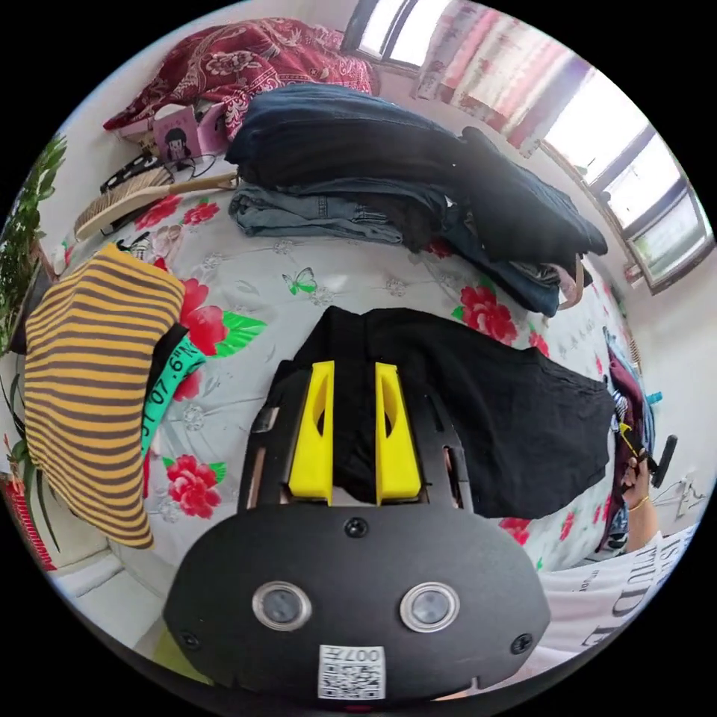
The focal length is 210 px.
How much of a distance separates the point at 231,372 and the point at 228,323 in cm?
7.6

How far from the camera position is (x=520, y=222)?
0.782 feet

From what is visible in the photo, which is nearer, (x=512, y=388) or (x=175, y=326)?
(x=175, y=326)

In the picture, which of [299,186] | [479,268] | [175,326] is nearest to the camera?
[175,326]

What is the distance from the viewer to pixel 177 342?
0.209 metres

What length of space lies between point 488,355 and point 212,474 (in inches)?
18.40

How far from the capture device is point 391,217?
13.55 inches

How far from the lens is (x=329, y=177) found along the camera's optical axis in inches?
10.57

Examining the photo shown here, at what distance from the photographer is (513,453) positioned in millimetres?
297

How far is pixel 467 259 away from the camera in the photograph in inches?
16.22

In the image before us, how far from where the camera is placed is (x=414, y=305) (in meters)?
0.353

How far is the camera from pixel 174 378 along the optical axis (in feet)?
0.657

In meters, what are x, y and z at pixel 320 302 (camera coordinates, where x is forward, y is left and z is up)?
(0.315, 0.063, 0.097)

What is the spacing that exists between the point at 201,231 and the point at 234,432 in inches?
15.87

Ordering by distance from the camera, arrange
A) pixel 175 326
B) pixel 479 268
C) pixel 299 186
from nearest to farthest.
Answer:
1. pixel 175 326
2. pixel 299 186
3. pixel 479 268

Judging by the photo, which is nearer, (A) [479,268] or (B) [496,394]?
(B) [496,394]

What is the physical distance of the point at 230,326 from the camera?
0.893 ft

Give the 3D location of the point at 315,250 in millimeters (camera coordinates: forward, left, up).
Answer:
(341, 81, 205)

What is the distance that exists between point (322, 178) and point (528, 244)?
1.222 ft

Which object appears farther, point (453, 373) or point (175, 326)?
point (453, 373)

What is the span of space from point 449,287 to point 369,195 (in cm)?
23.7

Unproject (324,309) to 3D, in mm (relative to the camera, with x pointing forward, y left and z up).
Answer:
(313, 55, 85)

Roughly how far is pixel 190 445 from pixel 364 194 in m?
0.492
